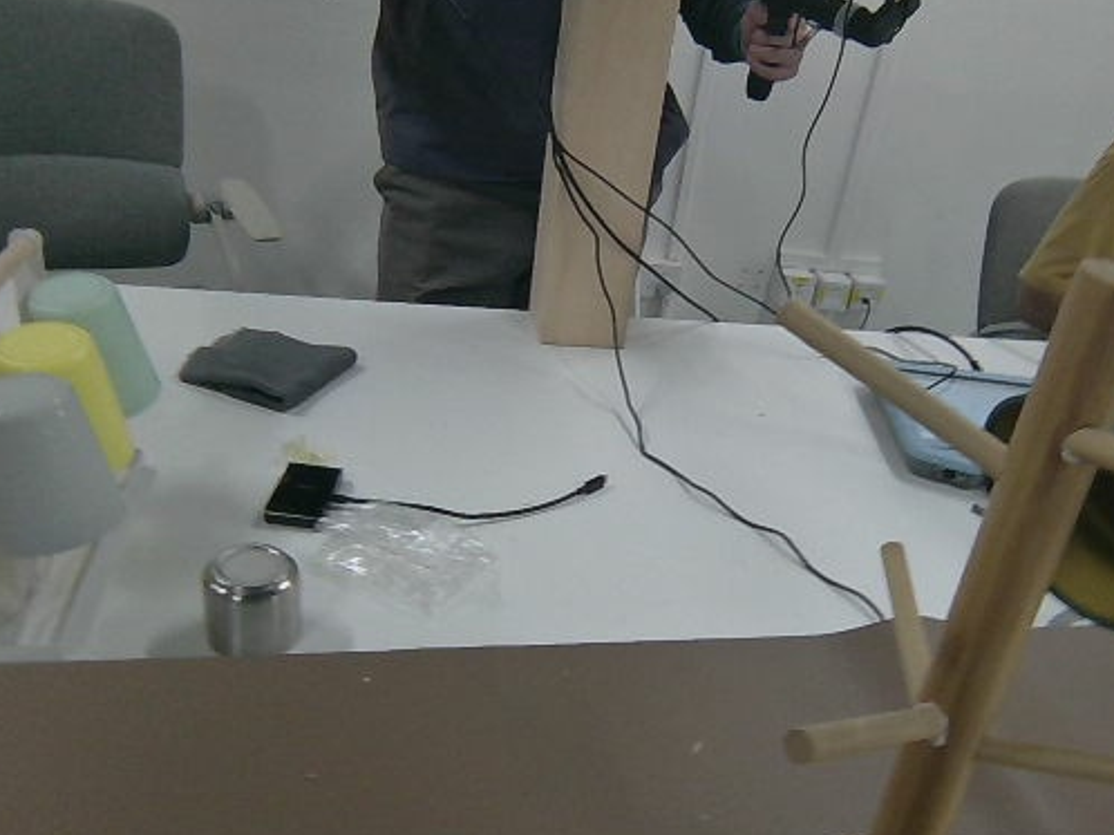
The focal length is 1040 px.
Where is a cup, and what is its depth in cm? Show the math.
Position in the image: (86, 301)
Edges: (49, 279), (158, 388)
Apparent size = sqrt((158 - 49)^2 + (388 - 279)^2) = 154 px
True size ≈ 10.4 cm
Depth = focal length * true size / apparent size = 1040 * 10.4 / 154 = 70.2 cm
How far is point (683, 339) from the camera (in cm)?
121.7
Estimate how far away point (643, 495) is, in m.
0.902
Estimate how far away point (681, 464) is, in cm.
95.9
